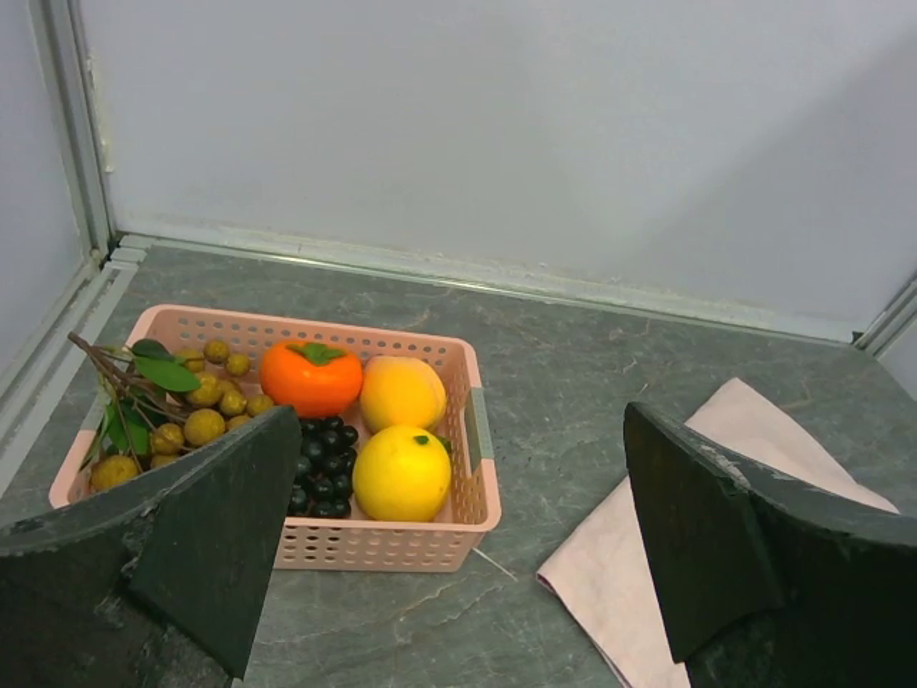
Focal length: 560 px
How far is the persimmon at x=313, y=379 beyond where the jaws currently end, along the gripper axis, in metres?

0.196

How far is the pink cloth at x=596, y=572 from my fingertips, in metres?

0.381

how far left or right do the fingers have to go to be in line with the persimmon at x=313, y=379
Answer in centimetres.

12.5 left

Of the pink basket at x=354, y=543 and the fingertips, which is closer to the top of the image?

the fingertips

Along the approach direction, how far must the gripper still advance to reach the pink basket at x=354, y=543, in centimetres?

6.5

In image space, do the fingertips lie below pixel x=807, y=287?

yes

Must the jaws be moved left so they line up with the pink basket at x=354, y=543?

yes

